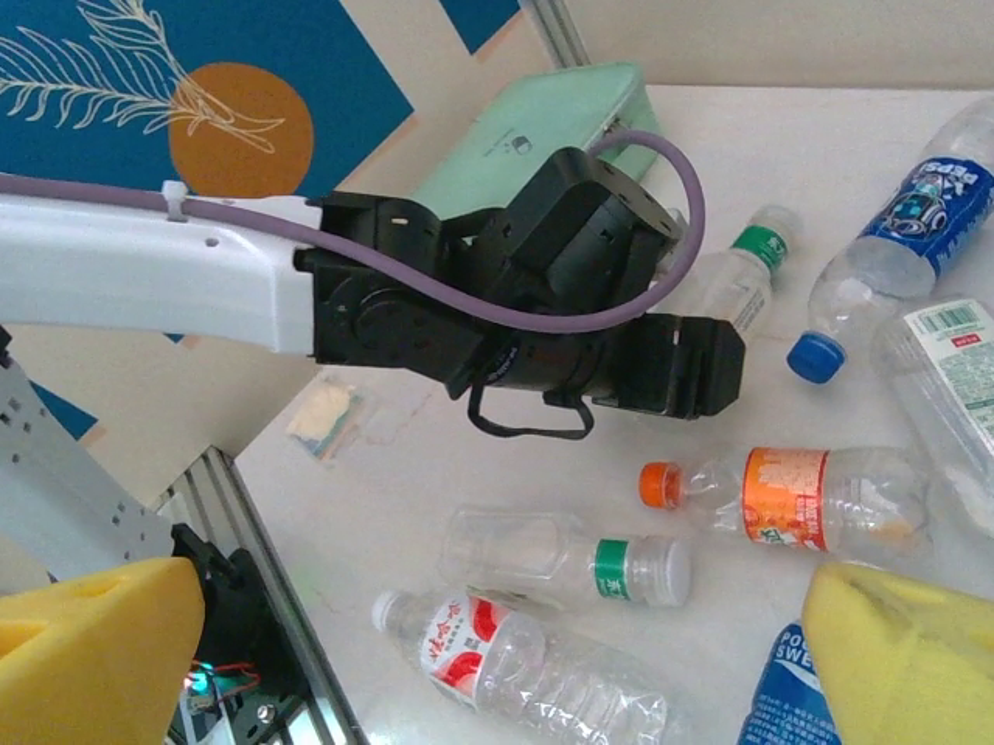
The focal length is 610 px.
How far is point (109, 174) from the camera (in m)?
0.622
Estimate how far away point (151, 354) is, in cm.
70.6
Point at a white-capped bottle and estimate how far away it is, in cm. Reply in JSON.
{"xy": [544, 557], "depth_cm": 38.1}
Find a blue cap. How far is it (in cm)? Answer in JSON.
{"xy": [816, 357], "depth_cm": 38.4}
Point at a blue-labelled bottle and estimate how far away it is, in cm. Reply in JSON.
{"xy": [923, 228], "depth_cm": 38.3}
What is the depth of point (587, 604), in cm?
38.5
